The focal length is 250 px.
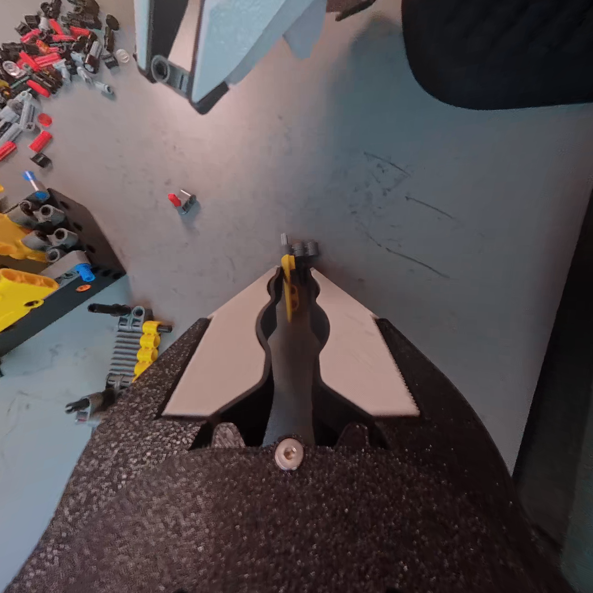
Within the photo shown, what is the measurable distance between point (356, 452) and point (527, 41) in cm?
24.6

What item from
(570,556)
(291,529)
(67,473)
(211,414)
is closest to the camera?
(291,529)

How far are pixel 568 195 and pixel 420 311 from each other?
0.398 feet

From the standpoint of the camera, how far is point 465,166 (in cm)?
16.3

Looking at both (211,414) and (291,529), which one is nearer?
(291,529)

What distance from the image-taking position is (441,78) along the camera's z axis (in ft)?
0.523

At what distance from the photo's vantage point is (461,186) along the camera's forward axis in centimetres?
16.1

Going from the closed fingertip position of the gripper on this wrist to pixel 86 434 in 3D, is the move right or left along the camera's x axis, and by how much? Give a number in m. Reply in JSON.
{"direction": "left", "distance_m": 0.125}

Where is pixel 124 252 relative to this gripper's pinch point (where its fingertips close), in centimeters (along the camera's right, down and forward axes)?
(-11.2, -1.4, 1.0)

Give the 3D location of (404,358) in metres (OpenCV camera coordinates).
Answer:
(0.034, 0.020, 0.080)

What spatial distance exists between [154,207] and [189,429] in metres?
0.157

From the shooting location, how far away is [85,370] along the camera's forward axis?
6.00 inches

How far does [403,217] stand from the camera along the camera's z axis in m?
0.160

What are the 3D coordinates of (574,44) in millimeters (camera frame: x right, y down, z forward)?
(167, -151, 149)

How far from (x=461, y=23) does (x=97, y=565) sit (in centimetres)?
27.4

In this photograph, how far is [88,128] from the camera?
0.176 meters

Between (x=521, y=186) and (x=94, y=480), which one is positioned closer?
(x=94, y=480)

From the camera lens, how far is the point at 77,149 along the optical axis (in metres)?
0.174

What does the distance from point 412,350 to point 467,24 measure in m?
0.209

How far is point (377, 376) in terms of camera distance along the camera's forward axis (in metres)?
0.074

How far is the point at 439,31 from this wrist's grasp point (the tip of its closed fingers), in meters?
0.177

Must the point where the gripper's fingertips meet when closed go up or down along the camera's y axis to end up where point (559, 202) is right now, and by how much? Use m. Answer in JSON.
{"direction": "up", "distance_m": 0.045}

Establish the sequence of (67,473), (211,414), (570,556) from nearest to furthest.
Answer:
(211,414), (570,556), (67,473)

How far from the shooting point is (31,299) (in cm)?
11.9

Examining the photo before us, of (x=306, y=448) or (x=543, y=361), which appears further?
(x=543, y=361)

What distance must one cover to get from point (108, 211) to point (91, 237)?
0.029 metres

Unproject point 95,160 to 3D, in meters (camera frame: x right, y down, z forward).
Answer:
(-0.139, -0.094, 0.172)
